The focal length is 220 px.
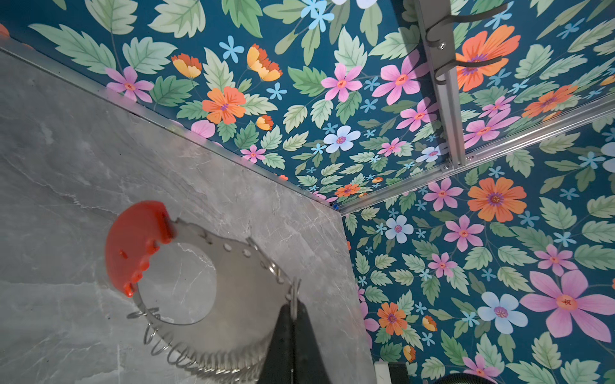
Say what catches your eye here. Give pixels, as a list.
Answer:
- red bar (133, 245)

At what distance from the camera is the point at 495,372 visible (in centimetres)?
51.9

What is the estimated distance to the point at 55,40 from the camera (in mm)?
266

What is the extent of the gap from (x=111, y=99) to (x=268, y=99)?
0.777ft

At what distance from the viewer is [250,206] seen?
1.472ft

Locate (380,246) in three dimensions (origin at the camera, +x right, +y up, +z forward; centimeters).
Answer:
(29.9, -17.2, 75.4)

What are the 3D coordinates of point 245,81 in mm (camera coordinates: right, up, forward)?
(-81, 173, 353)

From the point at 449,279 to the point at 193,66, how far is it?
0.776 metres

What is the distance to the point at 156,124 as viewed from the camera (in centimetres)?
36.0

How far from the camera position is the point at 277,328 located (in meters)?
0.078

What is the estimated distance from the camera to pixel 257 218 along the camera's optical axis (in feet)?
1.483

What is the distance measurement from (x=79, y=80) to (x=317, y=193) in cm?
58.7

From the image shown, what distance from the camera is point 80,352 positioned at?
205mm

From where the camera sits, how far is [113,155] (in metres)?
0.284

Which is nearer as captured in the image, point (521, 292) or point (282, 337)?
point (282, 337)

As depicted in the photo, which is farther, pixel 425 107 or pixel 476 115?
pixel 476 115

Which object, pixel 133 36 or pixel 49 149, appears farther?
pixel 133 36

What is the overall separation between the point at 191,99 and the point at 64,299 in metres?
0.296
